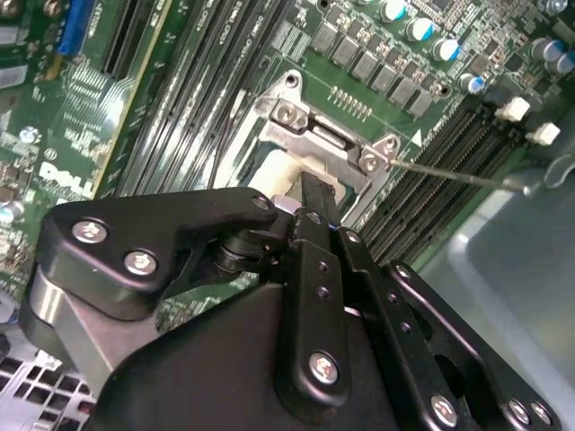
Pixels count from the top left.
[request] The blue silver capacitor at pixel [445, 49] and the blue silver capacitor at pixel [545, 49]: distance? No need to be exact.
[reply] 0.04 meters.
